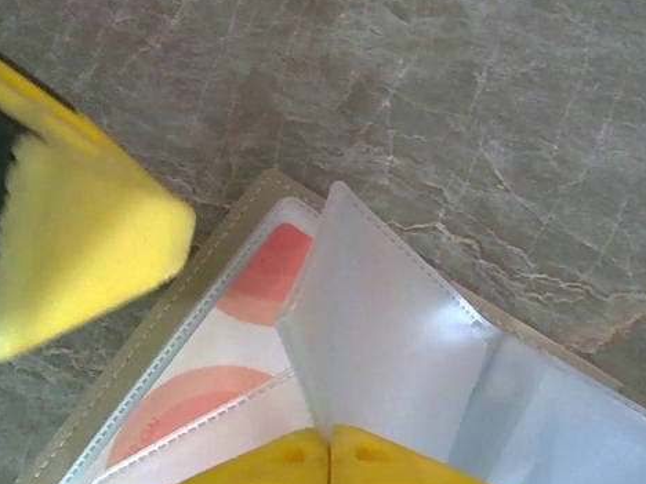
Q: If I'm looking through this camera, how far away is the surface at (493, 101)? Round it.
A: 14 centimetres.
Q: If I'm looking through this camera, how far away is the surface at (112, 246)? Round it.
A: 9 centimetres.
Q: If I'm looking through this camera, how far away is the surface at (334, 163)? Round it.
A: 15 centimetres.
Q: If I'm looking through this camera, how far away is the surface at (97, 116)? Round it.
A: 17 centimetres.
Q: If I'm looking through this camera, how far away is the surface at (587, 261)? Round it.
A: 13 centimetres.
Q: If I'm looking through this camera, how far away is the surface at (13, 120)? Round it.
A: 7 centimetres.
